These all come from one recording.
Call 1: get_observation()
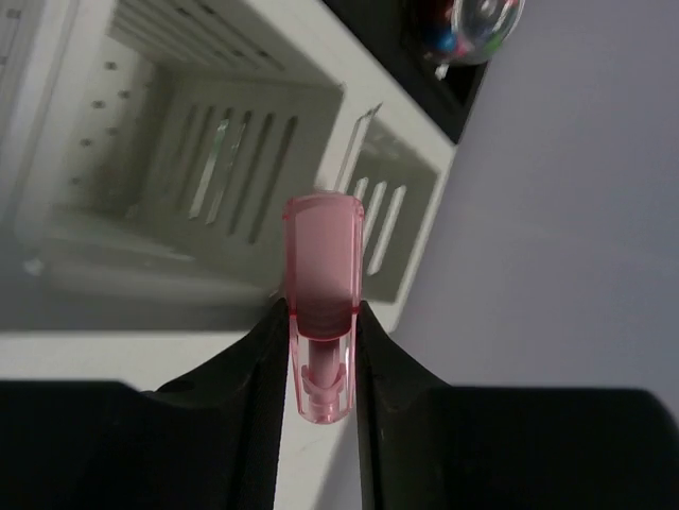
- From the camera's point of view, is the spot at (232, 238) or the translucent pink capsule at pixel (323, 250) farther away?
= spot at (232, 238)
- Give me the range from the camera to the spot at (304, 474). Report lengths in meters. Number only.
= 0.478
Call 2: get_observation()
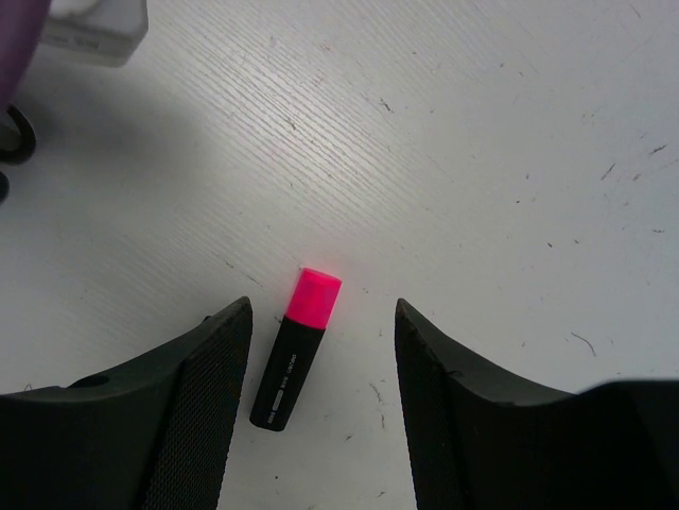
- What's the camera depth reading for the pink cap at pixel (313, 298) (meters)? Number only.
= 0.257
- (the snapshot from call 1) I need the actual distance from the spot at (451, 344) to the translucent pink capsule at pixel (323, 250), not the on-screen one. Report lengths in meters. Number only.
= 0.394
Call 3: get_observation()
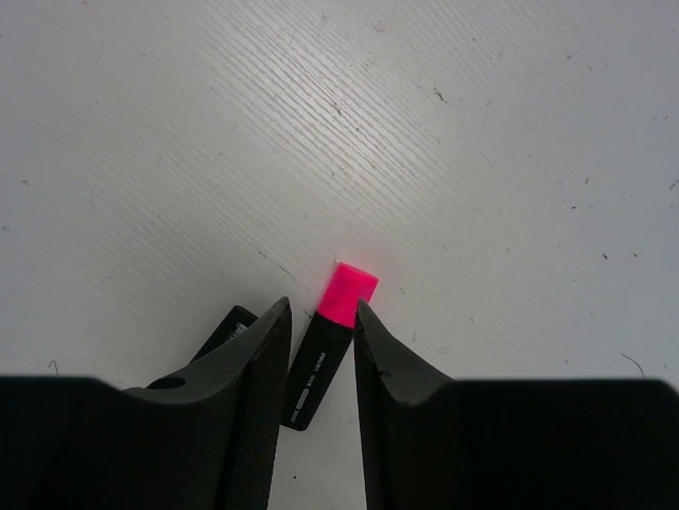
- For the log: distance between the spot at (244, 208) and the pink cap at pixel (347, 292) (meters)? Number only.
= 0.077
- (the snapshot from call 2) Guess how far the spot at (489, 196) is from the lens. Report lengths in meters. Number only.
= 0.283
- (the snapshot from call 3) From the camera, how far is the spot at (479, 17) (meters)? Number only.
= 0.241
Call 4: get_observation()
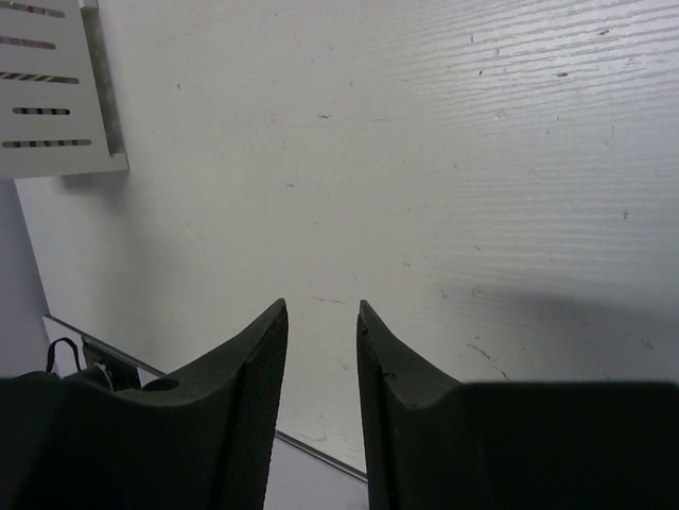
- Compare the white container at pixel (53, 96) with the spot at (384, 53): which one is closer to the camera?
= spot at (384, 53)
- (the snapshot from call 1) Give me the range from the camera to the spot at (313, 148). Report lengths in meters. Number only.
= 0.146
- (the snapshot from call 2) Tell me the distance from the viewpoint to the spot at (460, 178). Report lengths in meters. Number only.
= 0.278
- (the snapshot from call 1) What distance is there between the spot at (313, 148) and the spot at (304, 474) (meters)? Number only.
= 0.440
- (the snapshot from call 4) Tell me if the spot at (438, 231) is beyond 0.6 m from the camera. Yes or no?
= no
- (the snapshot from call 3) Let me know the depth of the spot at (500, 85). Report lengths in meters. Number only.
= 0.248
